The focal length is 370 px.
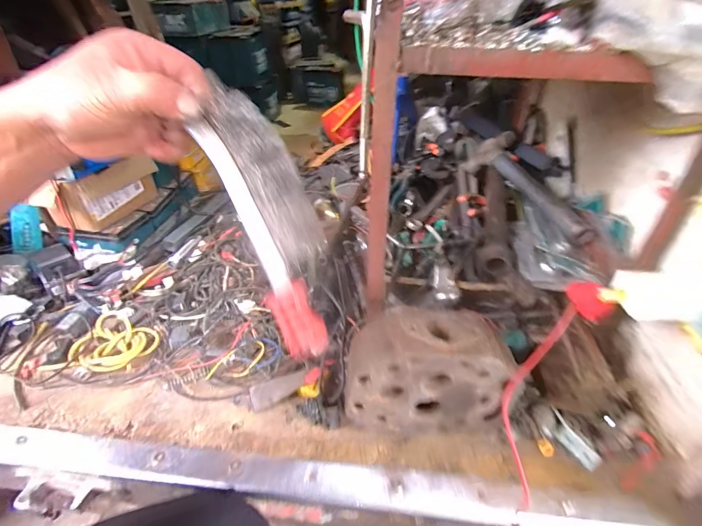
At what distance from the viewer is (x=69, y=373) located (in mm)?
572

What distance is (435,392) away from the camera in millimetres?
446

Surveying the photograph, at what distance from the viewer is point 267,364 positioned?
1.872 ft

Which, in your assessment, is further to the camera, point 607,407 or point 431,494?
point 607,407

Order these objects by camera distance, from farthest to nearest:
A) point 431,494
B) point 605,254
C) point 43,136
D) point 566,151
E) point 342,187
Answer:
point 342,187 → point 566,151 → point 605,254 → point 431,494 → point 43,136

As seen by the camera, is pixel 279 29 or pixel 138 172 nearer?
pixel 138 172

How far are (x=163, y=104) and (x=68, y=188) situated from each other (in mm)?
572

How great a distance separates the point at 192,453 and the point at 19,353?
14.87 inches

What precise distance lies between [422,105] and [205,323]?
0.79m

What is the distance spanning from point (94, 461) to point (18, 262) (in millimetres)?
449

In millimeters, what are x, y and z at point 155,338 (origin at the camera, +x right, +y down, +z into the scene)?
(-330, 128, 622)

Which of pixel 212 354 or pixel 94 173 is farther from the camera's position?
pixel 94 173

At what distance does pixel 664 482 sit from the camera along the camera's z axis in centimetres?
44.6

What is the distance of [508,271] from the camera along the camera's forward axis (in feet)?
1.86

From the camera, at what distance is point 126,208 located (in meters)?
0.78

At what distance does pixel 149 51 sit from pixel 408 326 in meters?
0.35

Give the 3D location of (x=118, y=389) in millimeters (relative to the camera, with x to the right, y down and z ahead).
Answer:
(-350, 190, 553)

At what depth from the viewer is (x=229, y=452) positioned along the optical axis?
47.6 centimetres

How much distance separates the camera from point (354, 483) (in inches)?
17.84

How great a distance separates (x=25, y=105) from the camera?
23.3cm

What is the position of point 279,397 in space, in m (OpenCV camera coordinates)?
(-0.103, 0.195, 0.531)

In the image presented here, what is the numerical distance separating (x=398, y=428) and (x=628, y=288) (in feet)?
1.05

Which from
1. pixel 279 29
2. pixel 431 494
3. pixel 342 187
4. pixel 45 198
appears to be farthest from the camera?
pixel 279 29
